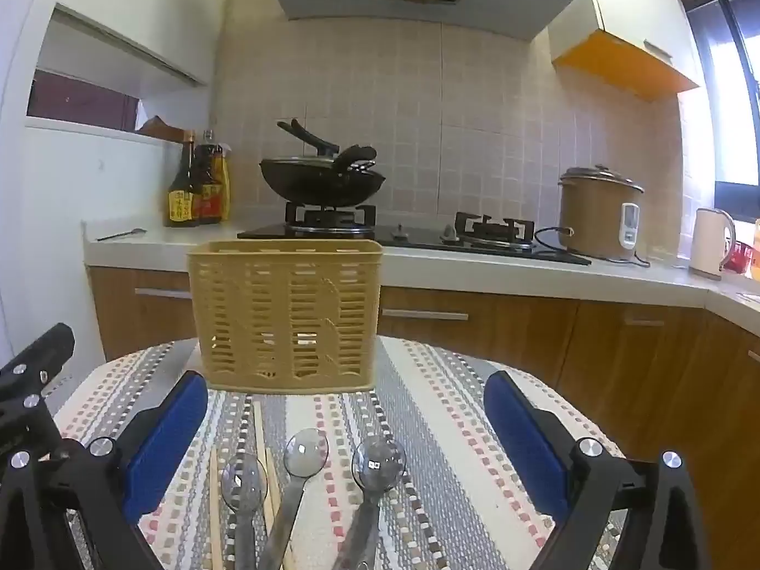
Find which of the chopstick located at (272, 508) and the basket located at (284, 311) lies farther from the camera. the basket
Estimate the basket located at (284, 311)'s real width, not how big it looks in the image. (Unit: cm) approximately 17.7 cm
